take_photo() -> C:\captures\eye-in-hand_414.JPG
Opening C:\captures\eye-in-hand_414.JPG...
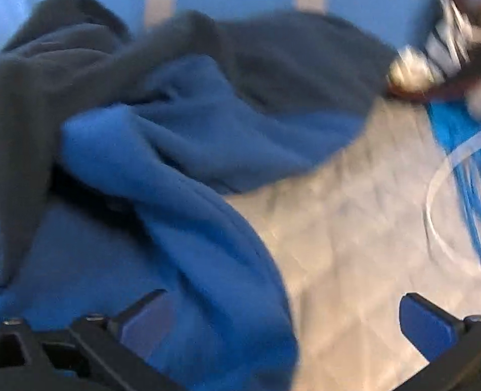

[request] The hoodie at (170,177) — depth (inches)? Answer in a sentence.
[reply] The depth is 8.1in.
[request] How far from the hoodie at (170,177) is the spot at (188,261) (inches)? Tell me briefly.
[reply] 1.9in or so.
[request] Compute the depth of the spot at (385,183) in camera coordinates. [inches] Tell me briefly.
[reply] Maybe 13.5in.
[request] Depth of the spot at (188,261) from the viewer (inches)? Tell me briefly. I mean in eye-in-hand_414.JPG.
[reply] Somewhere near 8.2in.
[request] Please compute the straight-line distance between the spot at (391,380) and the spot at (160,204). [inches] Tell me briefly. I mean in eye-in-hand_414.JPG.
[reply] About 7.1in apart.
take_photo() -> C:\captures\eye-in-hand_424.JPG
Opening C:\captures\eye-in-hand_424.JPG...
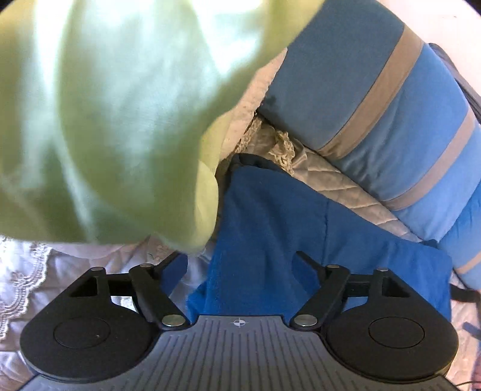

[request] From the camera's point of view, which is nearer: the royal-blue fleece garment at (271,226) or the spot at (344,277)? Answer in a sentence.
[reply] It looks like the spot at (344,277) is nearer.
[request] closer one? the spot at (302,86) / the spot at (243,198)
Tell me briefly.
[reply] Closer: the spot at (243,198)
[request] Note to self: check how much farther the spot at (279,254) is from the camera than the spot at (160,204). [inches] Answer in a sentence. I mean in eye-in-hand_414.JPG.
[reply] The spot at (279,254) is farther by 2.6in.
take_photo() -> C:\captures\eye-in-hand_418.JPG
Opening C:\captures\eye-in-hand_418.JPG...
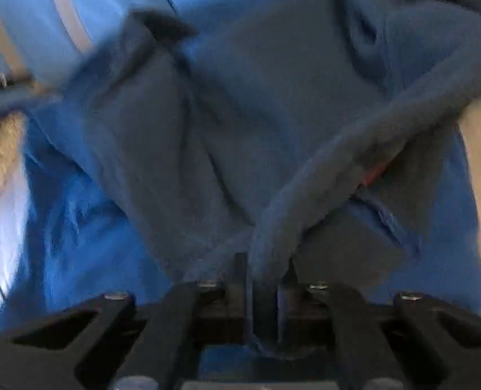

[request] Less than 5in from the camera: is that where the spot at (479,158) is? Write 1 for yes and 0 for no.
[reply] 0
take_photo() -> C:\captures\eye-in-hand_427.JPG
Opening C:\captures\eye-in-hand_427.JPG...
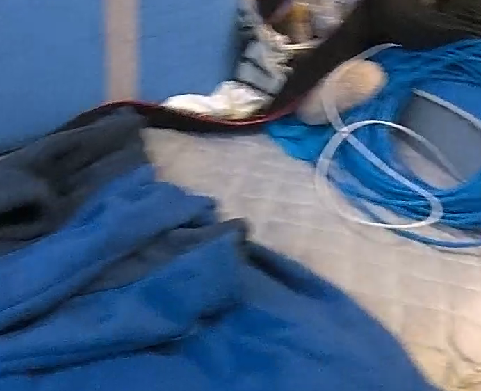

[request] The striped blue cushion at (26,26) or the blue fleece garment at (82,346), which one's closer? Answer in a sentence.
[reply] That would be the blue fleece garment.
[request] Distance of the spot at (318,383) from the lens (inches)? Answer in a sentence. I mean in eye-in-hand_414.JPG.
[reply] It's about 8.1in away.
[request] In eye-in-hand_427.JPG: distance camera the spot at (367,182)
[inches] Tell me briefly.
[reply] Depth: 23.5in.
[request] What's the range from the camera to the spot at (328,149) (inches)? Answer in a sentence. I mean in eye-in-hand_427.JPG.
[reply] It's 25.3in away.
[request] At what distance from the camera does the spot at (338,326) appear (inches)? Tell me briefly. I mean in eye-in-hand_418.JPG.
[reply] Approximately 3.1in.
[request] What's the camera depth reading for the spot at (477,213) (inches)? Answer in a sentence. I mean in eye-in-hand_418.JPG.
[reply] The camera is 10.3in from the spot at (477,213).
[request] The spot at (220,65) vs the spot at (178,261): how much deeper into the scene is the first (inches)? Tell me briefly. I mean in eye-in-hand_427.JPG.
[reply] Looks like 15.8in.
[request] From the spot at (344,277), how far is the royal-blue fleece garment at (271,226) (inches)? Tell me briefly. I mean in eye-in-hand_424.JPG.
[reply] approx 6.0in
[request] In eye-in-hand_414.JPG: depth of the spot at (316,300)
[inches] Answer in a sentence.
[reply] It's about 9.8in away.
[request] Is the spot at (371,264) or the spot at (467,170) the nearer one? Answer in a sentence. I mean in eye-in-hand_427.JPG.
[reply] The spot at (371,264) is closer to the camera.
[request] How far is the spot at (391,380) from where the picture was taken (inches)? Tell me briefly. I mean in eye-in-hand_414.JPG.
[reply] 8.1in.
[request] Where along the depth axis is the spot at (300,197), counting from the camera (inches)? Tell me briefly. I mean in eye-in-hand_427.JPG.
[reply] Roughly 21.8in from the viewpoint.
